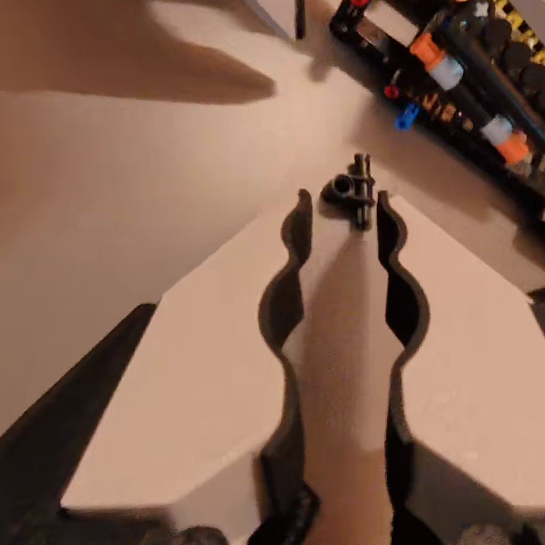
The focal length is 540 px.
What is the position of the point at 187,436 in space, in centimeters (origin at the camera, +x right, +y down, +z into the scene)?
(-1.0, 2.1, 7.4)

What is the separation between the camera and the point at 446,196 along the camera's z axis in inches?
6.72

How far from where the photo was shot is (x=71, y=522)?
2.62 inches

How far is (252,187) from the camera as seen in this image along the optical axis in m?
0.16

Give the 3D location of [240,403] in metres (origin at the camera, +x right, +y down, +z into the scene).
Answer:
(-0.003, 0.018, 0.078)

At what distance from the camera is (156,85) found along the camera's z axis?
0.517 ft

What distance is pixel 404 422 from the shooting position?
7.2 centimetres

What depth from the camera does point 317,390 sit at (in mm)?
150

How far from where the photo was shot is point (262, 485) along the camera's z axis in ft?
0.24

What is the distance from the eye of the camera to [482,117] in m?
0.15

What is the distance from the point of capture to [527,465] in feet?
0.21
